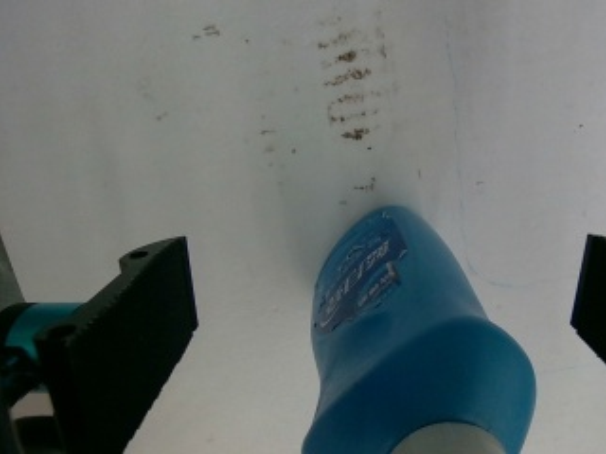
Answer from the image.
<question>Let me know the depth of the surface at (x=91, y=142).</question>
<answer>266 mm</answer>
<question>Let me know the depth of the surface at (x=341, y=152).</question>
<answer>257 mm</answer>
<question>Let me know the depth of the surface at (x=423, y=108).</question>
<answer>247 mm</answer>
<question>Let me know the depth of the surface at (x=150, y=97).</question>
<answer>257 mm</answer>
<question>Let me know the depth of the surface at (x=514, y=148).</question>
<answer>249 mm</answer>
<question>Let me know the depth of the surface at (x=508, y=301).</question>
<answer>275 mm</answer>
